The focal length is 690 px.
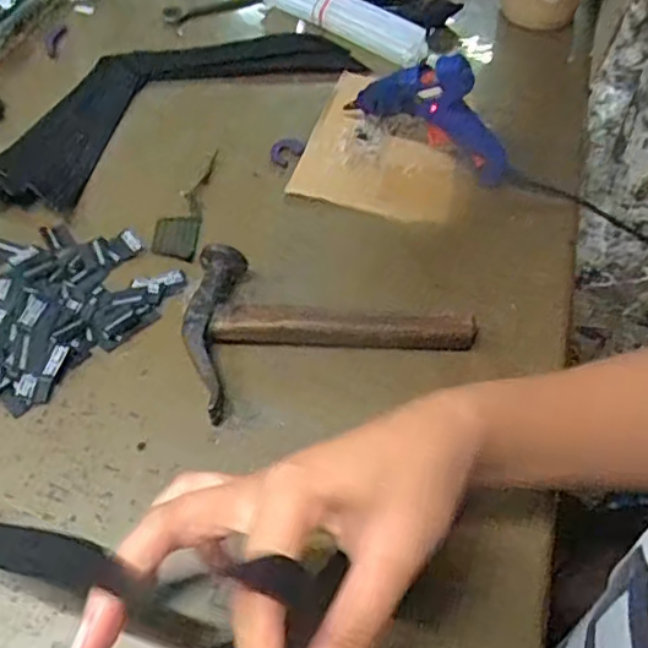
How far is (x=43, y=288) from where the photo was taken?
0.477 meters

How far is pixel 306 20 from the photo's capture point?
69.2 centimetres

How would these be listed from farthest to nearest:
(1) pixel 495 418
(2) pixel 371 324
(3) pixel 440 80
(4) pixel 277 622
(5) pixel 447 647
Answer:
(3) pixel 440 80, (2) pixel 371 324, (5) pixel 447 647, (1) pixel 495 418, (4) pixel 277 622

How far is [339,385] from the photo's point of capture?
44.9cm

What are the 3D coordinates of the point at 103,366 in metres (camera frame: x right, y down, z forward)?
(-0.141, 0.027, 0.450)

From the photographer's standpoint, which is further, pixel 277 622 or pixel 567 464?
pixel 567 464

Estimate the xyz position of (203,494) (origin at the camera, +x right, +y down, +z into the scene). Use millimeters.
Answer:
(-44, 62, 259)

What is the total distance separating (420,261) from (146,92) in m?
0.295

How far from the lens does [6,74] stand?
0.650m

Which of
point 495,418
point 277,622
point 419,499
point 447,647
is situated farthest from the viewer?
point 447,647

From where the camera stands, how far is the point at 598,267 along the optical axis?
686 millimetres

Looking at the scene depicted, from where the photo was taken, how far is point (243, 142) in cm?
57.8

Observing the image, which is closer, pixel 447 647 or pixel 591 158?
pixel 447 647

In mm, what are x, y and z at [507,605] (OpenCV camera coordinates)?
(97, 149, 368)

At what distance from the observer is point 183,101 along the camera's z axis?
60.6 centimetres

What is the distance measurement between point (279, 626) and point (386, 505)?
0.180ft

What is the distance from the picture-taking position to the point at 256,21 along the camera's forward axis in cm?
68.6

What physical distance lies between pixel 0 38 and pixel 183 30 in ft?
0.558

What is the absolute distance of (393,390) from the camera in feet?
1.459

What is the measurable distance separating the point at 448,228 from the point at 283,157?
0.149 metres

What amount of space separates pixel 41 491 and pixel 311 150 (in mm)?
329

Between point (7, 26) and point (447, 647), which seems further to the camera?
point (7, 26)

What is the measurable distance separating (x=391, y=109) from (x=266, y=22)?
0.225 meters
